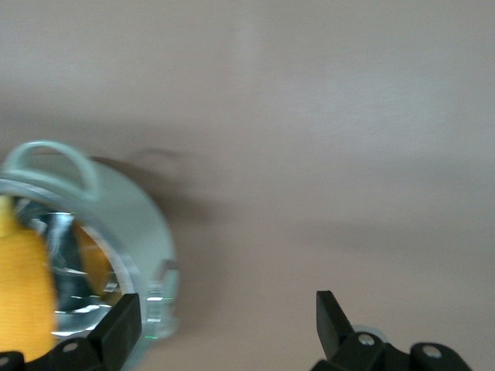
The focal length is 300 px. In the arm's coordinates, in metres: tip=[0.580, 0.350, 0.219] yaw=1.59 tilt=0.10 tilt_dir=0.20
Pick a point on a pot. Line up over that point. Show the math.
Pot: pixel (146, 255)
Where the gripper would land: (236, 198)
Error right in the picture ≈ -0.083 m
Error up in the picture ≈ -0.028 m
Picture right, in the arm's axes = (cos(yaw), sin(yaw)) = (cos(1.59), sin(1.59)) = (-0.019, 1.000)
Picture up, in the arm's axes = (-sin(yaw), cos(yaw)) = (-1.000, -0.019)
Move = error right * picture right + error up * picture up = -0.083 * (-0.019, 1.000) + (-0.028) * (-1.000, -0.019) = (0.030, -0.082) m
New position = tip + move = (0.580, 0.350) + (0.030, -0.082) = (0.610, 0.268) m
Length of the move = sqrt(0.030^2 + (-0.082)^2) = 0.087 m
Lined up to begin with (within 0.02 m)? 0.087 >= 0.02, so no
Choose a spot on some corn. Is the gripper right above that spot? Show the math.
Corn: pixel (28, 287)
Where the gripper would land: (236, 198)
Error right in the picture ≈ -0.175 m
Error up in the picture ≈ -0.042 m
Picture right, in the arm's axes = (cos(yaw), sin(yaw)) = (cos(1.59), sin(1.59)) = (-0.019, 1.000)
Picture up, in the arm's axes = (-sin(yaw), cos(yaw)) = (-1.000, -0.019)
Move = error right * picture right + error up * picture up = -0.175 * (-0.019, 1.000) + (-0.042) * (-1.000, -0.019) = (0.045, -0.174) m
New position = tip + move = (0.580, 0.350) + (0.045, -0.174) = (0.625, 0.176) m
Length of the move = sqrt(0.045^2 + (-0.174)^2) = 0.180 m
Lined up (within 0.02 m)? 0.180 >= 0.02, so no
